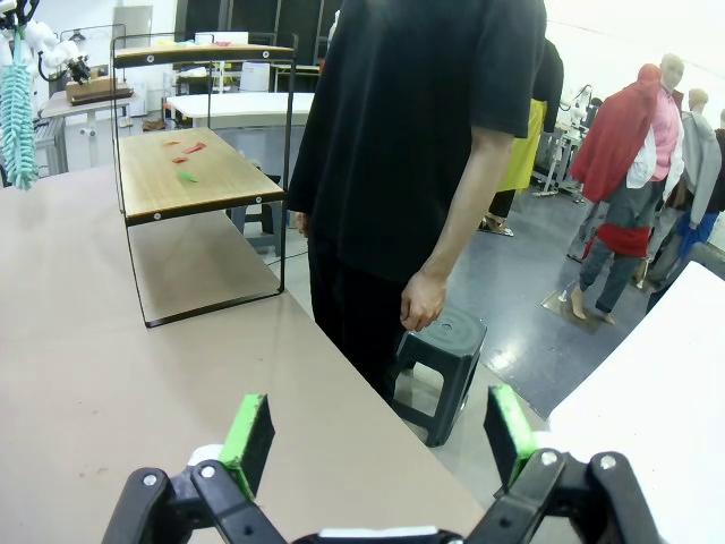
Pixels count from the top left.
**I want the one farther from the camera, pixel <173, 502> or pixel <375, 275>. Reply in plain English.**
My answer is pixel <375, 275>.

**So how far away from us is pixel <483, 368> in this picture? Reply in plain English.**
About 179.8cm from the camera.

**What's the camera's distance to pixel <419, 181>? Reply in plain English.**
62.9cm.

**i need the depth for pixel <330, 360>
Reply in plain English.**
I'd estimate 50.0cm.

**Give me the range from the camera to pixel <325, 445>. Reply in plain English.**
It's about 39.3cm away.

**the camera and pixel <425, 241> less than 40cm apart? (yes/no)**
No

**Work out how far pixel <173, 502> is from pixel <483, 368>. Reply in plain English.**
approx 184.9cm

